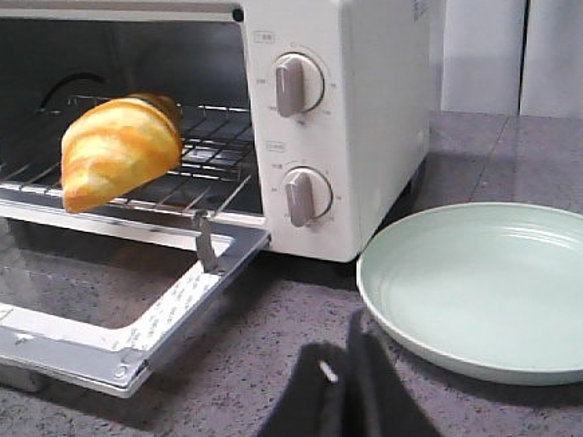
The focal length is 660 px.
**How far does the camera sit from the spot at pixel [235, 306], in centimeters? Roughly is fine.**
Roughly 46 centimeters.

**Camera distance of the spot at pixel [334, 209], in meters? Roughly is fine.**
About 0.43 meters.

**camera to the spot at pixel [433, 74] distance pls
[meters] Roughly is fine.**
It's roughly 0.78 meters from the lens.

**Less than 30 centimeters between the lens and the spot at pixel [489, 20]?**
No.

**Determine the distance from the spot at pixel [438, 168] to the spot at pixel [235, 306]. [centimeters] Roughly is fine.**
Roughly 28 centimeters.

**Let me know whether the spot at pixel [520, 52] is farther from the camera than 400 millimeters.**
Yes.

